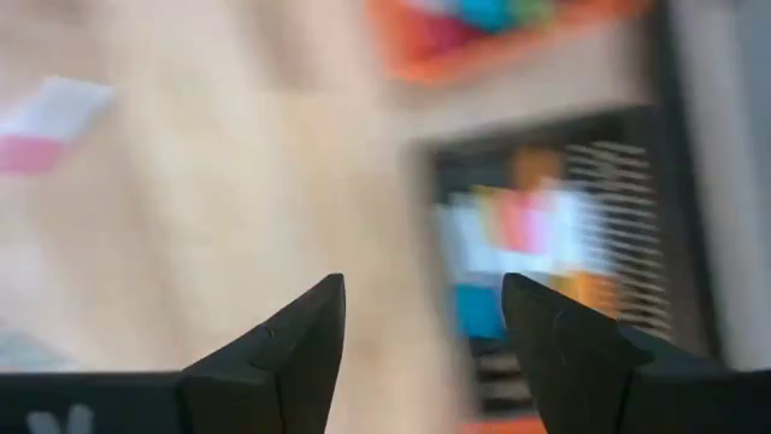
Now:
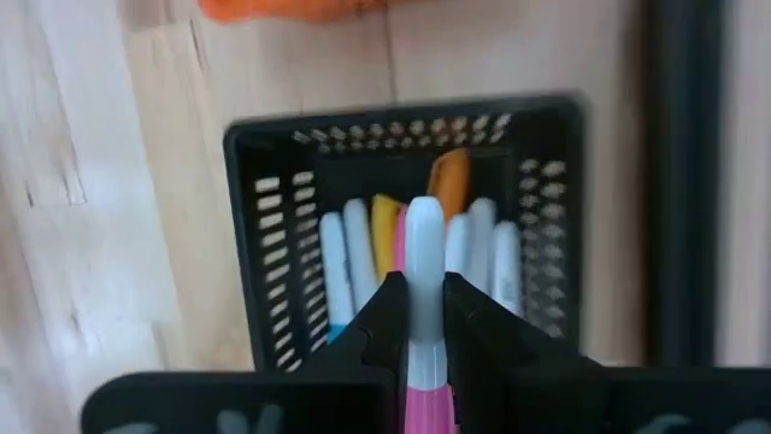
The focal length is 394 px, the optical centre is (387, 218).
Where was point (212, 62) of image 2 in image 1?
[333, 109]
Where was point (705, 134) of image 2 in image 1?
[680, 115]
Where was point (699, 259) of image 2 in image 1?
[690, 191]
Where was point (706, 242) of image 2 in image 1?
[693, 180]
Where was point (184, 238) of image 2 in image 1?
[318, 247]
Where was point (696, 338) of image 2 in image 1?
[698, 241]
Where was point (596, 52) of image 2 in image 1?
[603, 73]
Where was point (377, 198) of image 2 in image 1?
[477, 188]
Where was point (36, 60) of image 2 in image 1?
[178, 125]
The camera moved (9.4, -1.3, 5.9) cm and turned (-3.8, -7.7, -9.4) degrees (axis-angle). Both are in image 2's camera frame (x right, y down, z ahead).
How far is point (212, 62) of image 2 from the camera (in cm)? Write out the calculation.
In image 1: (333, 109)
Lens distortion: small
Without the rotation = (333, 109) rotated by (3.8, 7.7, 9.4) degrees = (406, 78)
Disparity in x = 406 − 212 = 194 px
Pixels from centre = 406 − 387 = 19 px
Depth = (focal length × move right − pixels from centre × move ahead) / disparity = (394 × 9.4 − 19 × 5.9) / 194 = (3703.6 − 112.1) / 194 = 3591.5 / 194 = 18.5 cm
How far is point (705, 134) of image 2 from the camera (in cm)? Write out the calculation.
In image 1: (680, 115)
Lens distortion: small
Without the rotation = (680, 115) rotated by (3.8, 7.7, 9.4) degrees = (796, 133)
Disparity in x = 796 − 705 = 91 px
Pixels from centre = 796 − 387 = 409 px
Depth = (focal length × move right − pixels from centre × move ahead) / disparity = (394 × 9.4 − 409 × 5.9) / 91 = (3703.6 − 2413.1) / 91 = 1290.5 / 91 = 14.2 cm
